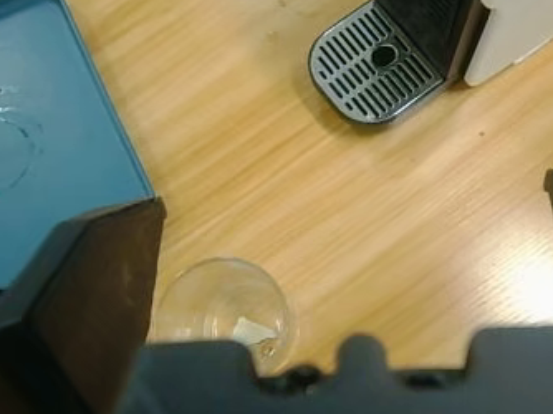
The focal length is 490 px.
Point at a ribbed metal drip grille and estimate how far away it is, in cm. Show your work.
Location: (366, 67)
Edge pixels: (331, 28), (406, 108)
Size in pixels = sqrt((406 - 331)^2 + (108 - 28)^2) = 110 px
True size ≈ 8.1 cm
Distance from the camera = focal length * true size / size in pixels = 490 * 8.1 / 110 = 36.1 cm
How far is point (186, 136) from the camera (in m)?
0.369
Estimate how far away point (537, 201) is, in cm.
35.9
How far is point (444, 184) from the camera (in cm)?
36.1
